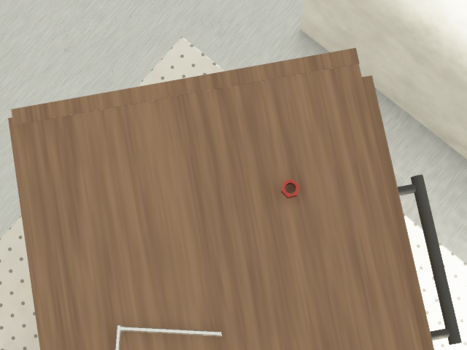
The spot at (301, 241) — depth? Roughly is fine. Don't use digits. seventy-one centimetres
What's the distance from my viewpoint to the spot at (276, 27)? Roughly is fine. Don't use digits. one hundred eighty-three centimetres
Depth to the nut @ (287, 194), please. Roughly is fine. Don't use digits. seventy-one centimetres
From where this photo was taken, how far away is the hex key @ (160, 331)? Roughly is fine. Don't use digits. sixty-nine centimetres
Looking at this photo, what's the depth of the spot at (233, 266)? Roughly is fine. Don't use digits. seventy centimetres
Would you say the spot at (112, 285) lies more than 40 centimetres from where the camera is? yes
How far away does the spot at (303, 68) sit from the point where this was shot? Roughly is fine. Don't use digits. seventy-four centimetres
